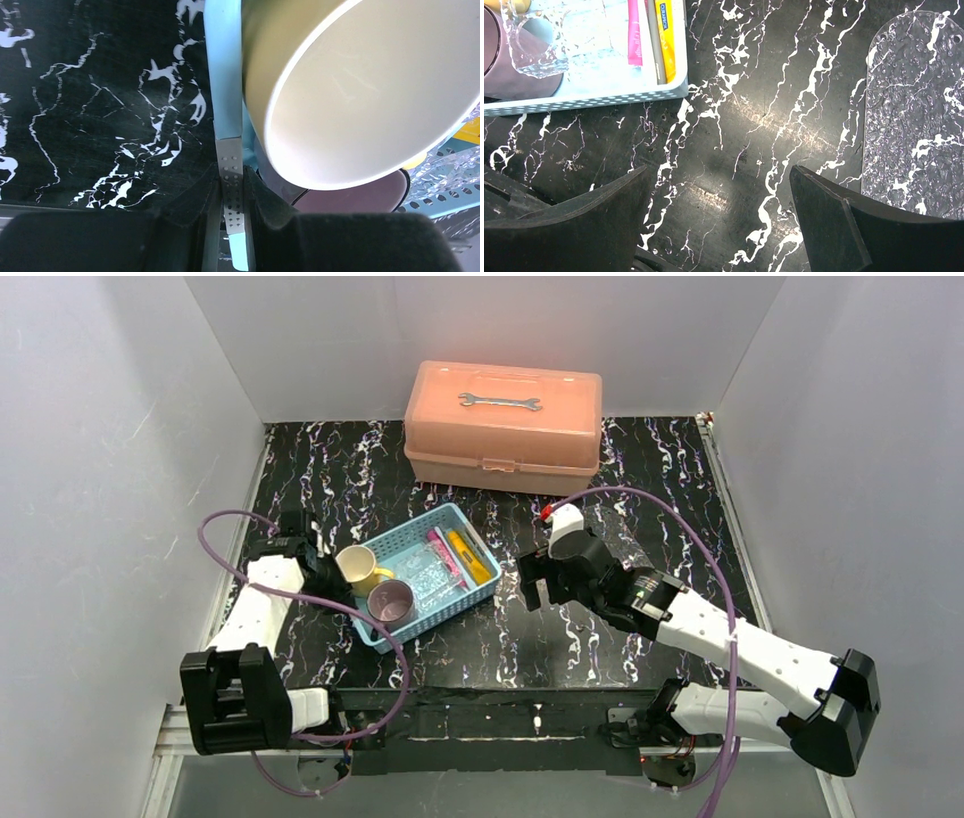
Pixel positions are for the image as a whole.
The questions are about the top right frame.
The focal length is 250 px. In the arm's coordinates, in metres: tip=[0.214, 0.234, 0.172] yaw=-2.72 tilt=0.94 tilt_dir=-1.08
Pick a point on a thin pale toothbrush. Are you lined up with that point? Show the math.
Thin pale toothbrush: at (659, 61)
Where the gripper would land if lowered vertically: (727, 160)
Error right in the image ~ -0.073 m
Error up in the image ~ 0.111 m
Image right, in the arm's axes = (cos(yaw), sin(yaw)) = (cos(-2.72), sin(-2.72)) = (-0.912, -0.409)
Image up, in the arm's axes = (-sin(yaw), cos(yaw)) = (0.409, -0.912)
Move = error right * image right + error up * image up = -0.073 * (-0.912, -0.409) + 0.111 * (0.409, -0.912) = (0.112, -0.071) m
Goal = tip + move = (0.214, 0.234) + (0.112, -0.071) = (0.326, 0.163) m
Distance to move = sqrt(0.112**2 + (-0.071)**2) = 0.133 m
Lined up (within 0.02 m)? 0.133 >= 0.02, so no
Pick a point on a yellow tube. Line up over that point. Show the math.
Yellow tube: at (665, 33)
Where the gripper would land if lowered vertically: (727, 160)
Error right in the image ~ -0.066 m
Error up in the image ~ 0.143 m
Image right, in the arm's axes = (cos(yaw), sin(yaw)) = (cos(-2.72), sin(-2.72)) = (-0.912, -0.409)
Image up, in the arm's axes = (-sin(yaw), cos(yaw)) = (0.409, -0.912)
Move = error right * image right + error up * image up = -0.066 * (-0.912, -0.409) + 0.143 * (0.409, -0.912) = (0.119, -0.103) m
Goal = tip + move = (0.214, 0.234) + (0.119, -0.103) = (0.333, 0.131) m
Distance to move = sqrt(0.119**2 + (-0.103)**2) = 0.157 m
Lined up before the move (within 0.02 m)? 0.157 >= 0.02, so no
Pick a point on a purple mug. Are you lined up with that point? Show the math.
Purple mug: at (515, 79)
Where the gripper would land if lowered vertically: (727, 160)
Error right in the image ~ -0.215 m
Error up in the image ~ 0.085 m
Image right, in the arm's axes = (cos(yaw), sin(yaw)) = (cos(-2.72), sin(-2.72)) = (-0.912, -0.409)
Image up, in the arm's axes = (-sin(yaw), cos(yaw)) = (0.409, -0.912)
Move = error right * image right + error up * image up = -0.215 * (-0.912, -0.409) + 0.085 * (0.409, -0.912) = (0.231, 0.010) m
Goal = tip + move = (0.214, 0.234) + (0.231, 0.010) = (0.445, 0.244) m
Distance to move = sqrt(0.231**2 + 0.010**2) = 0.231 m
Lined up (within 0.02 m)? 0.231 >= 0.02, so no
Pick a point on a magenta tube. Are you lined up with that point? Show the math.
Magenta tube: at (634, 31)
Where the gripper would land if lowered vertically: (727, 160)
Error right in the image ~ -0.101 m
Error up in the image ~ 0.145 m
Image right, in the arm's axes = (cos(yaw), sin(yaw)) = (cos(-2.72), sin(-2.72)) = (-0.912, -0.409)
Image up, in the arm's axes = (-sin(yaw), cos(yaw)) = (0.409, -0.912)
Move = error right * image right + error up * image up = -0.101 * (-0.912, -0.409) + 0.145 * (0.409, -0.912) = (0.151, -0.091) m
Goal = tip + move = (0.214, 0.234) + (0.151, -0.091) = (0.365, 0.143) m
Distance to move = sqrt(0.151**2 + (-0.091)**2) = 0.176 m
Lined up (within 0.02 m)? 0.176 >= 0.02, so no
